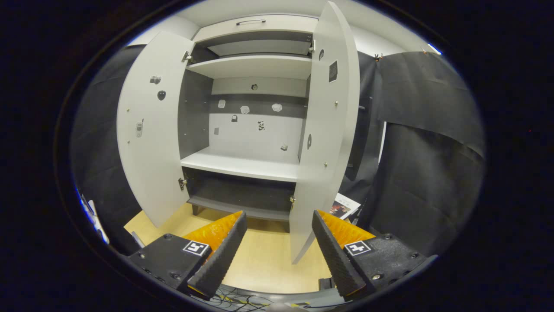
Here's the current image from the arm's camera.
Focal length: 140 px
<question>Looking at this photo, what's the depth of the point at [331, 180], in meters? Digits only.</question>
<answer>0.173</answer>
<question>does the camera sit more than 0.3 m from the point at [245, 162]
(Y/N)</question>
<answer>Y</answer>
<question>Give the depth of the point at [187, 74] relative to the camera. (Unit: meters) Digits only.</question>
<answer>0.355</answer>
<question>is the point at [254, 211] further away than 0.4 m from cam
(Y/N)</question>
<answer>Y</answer>
